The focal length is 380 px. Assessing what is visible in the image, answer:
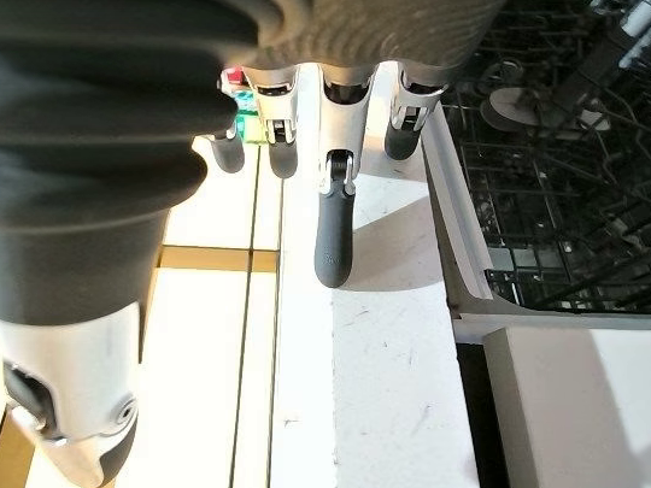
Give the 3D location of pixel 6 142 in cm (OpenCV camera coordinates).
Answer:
(-3.7, -1.2, 4.2)

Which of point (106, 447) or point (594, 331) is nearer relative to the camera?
point (106, 447)

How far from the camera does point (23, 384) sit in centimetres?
6.0

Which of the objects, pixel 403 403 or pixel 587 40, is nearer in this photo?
pixel 403 403

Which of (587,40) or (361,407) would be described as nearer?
(361,407)

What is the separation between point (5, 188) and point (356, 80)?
7.6 cm

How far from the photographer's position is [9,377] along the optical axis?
0.059 meters

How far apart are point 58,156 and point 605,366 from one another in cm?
17.2

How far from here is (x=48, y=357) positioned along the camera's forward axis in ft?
0.191

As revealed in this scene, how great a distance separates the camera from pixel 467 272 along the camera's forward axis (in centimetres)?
17.8

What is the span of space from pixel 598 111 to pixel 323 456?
0.460 m

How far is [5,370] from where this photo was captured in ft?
0.193

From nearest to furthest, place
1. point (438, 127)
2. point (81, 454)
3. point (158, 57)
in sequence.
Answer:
point (158, 57) < point (81, 454) < point (438, 127)

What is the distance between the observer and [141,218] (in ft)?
0.180

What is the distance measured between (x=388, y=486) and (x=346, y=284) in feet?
0.172

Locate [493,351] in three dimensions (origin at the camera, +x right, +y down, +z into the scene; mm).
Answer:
(62, 40, 146)

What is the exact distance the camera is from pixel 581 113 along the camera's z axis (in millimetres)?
424

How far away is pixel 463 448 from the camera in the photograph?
9.6cm

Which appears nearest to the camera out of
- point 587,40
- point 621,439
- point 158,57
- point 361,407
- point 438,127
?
point 158,57

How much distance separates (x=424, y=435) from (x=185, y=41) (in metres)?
0.097

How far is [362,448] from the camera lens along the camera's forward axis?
9.1 cm

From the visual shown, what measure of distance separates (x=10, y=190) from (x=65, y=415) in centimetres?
4.6

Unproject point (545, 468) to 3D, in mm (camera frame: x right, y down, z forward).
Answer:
(68, 70, 121)
